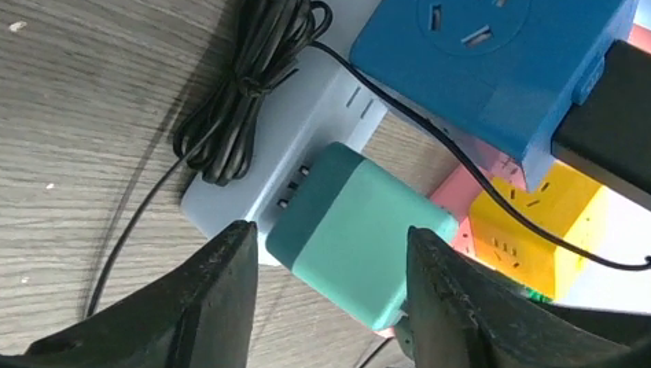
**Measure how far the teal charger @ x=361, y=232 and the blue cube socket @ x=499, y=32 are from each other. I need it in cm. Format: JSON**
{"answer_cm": 6.9}

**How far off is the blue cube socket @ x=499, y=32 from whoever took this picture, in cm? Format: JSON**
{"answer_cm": 15.9}

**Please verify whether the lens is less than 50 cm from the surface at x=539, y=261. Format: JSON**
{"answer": true}

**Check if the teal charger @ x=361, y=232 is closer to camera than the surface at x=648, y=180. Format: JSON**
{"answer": false}

